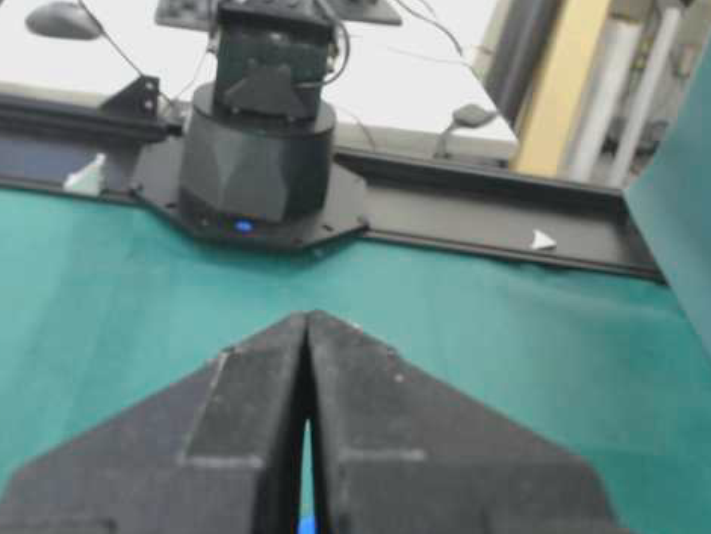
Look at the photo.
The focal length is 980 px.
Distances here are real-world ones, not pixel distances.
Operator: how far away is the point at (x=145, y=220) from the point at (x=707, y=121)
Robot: approx. 468 mm
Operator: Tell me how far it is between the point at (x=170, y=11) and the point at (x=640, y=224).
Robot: approx. 761 mm
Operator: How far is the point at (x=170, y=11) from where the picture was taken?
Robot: approx. 1389 mm
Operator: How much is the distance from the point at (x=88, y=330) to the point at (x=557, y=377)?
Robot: approx. 337 mm
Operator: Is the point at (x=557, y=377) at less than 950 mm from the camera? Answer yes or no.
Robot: yes
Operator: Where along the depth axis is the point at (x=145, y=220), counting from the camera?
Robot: approx. 826 mm
